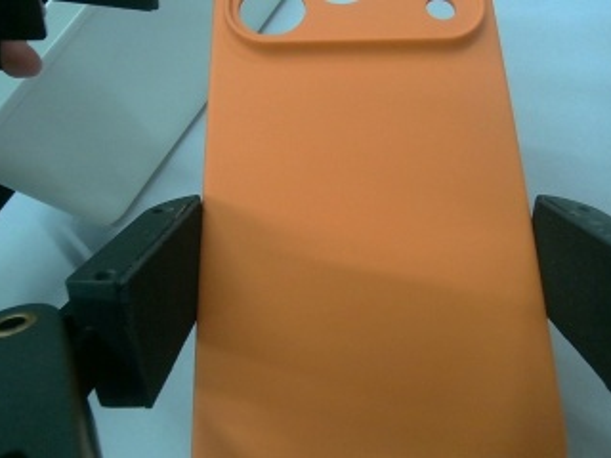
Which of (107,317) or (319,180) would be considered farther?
(319,180)

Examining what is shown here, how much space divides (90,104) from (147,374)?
0.233 meters

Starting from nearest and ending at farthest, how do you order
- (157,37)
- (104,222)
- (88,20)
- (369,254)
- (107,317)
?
(107,317) < (369,254) < (88,20) < (157,37) < (104,222)

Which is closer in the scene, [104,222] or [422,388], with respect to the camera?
[422,388]

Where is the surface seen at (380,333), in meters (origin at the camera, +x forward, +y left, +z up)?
(0.083, -0.015, -0.021)

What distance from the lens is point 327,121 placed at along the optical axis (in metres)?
0.095

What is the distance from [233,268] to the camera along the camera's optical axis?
8.9cm

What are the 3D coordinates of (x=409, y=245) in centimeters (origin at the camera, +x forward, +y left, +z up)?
(8.6, -2.2, -0.3)

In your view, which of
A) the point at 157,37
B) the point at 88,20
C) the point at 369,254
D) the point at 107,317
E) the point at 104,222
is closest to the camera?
the point at 107,317

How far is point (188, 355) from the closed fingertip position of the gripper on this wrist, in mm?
132

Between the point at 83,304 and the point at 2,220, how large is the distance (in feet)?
1.457

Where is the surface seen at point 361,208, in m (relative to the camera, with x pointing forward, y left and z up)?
(0.089, -0.012, 0.004)

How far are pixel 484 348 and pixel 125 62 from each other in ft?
0.867

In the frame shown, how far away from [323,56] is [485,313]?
0.069 metres

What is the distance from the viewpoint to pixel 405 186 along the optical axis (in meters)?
0.089

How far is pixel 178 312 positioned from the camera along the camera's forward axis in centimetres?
8.2

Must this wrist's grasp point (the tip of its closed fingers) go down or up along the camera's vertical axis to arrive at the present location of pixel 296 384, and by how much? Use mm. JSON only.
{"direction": "down", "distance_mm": 24}

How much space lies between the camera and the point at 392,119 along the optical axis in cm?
9.3

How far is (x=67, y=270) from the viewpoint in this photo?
0.313 meters

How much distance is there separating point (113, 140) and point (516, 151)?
25.3 cm

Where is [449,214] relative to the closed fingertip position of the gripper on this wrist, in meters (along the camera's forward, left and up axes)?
(-0.024, -0.013, 0.010)

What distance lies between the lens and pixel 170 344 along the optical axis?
79 mm

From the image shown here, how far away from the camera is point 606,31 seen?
161 millimetres

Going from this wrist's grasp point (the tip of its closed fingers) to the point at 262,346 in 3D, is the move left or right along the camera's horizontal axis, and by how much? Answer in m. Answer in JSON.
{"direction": "left", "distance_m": 0.026}

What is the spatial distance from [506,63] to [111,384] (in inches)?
7.65

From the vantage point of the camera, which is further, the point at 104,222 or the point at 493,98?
the point at 104,222

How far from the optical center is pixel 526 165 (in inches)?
6.05
